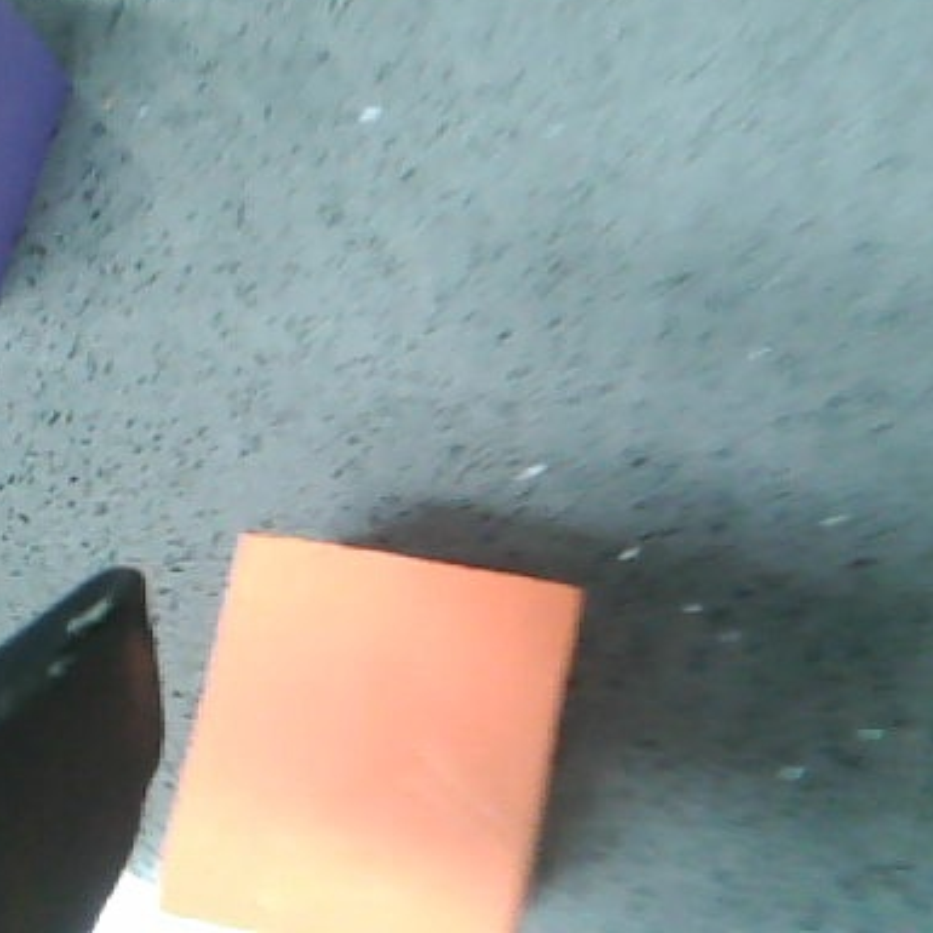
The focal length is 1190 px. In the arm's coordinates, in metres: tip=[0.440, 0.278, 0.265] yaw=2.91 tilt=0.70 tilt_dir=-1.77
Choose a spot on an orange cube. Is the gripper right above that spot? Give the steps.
Orange cube: at (364, 776)
Where the gripper would land: (607, 701)
Gap right in the picture ≈ -0.038 m
Gap up in the picture ≈ -0.012 m
Picture right, in the arm's axes = (cos(yaw), sin(yaw)) = (cos(2.91), sin(2.91)) = (-0.973, 0.230)
Picture up, in the arm's axes = (-sin(yaw), cos(yaw)) = (-0.230, -0.973)
Move = gap right × picture right + gap up × picture up = -0.038 × (-0.973, 0.230) + (-0.012) × (-0.230, -0.973) = (0.040, 0.003) m
New position = tip + move = (0.440, 0.278) + (0.040, 0.003) = (0.480, 0.281) m
Length of the move = √(0.040² + 0.003²) = 0.040 m
Lined up (within 0.02 m)? 0.040 ≥ 0.02, so no
